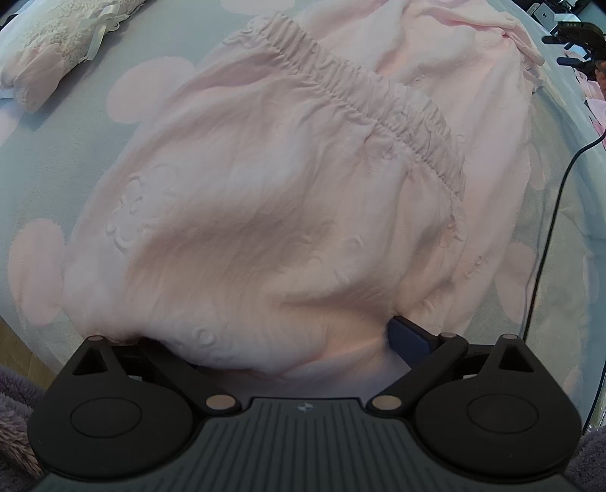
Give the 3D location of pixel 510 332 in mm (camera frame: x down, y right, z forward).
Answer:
(76, 191, 207)

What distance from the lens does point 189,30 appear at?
0.20 metres

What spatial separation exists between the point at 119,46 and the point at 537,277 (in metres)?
0.46

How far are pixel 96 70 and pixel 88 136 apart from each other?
58 mm

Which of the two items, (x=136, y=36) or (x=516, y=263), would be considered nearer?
(x=136, y=36)

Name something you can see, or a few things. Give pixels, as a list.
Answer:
- black cable (555, 213)
- pale pink garment (273, 197)
- embossed flower (133, 212)
- gathered elastic band (364, 102)
- grey bedspread (57, 159)

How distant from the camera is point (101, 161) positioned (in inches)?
6.49

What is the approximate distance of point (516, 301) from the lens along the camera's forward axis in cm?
21.3

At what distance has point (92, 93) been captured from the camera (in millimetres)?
159

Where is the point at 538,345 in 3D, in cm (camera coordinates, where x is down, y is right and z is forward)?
(10.1, 24.8, 21.4)

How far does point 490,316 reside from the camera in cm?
20.4

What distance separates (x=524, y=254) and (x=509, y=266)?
2.9 cm

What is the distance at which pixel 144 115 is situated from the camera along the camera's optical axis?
177mm

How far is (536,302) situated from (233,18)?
0.43 m

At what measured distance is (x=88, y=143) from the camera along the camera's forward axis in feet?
0.54

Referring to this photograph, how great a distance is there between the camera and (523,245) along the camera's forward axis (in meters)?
0.22
